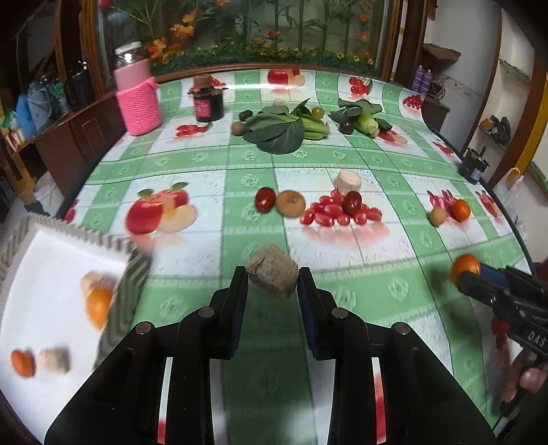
Check which of point 322,200 and point 298,119 is farther from the camera. -> Point 298,119.
If I'm looking through this camera, how far away is point 101,302? Give it in millimetres. No need to be exact. -> Roughly 107 mm.
How much farther from the viewer is point 360,135 than point 294,163? Give it in millimetres. No need to be exact. -> Roughly 78 mm.
distance camera point 224,135
Give it in millimetres. No need to be exact. -> Roughly 312 mm.
Tell me the distance from the viewpoint to point 431,113. Give it in millimetres. No need to be exact. -> Roughly 1053 mm.
Taking depth into account, what's the distance between point 322,200 and point 294,163? Give it in millimetres. No need to be exact. -> Roughly 73 mm.
Based on this photo, what's the distance between point 360,135 and point 224,135? Give it in millimetres. No need to be exact. -> Roughly 244 mm.
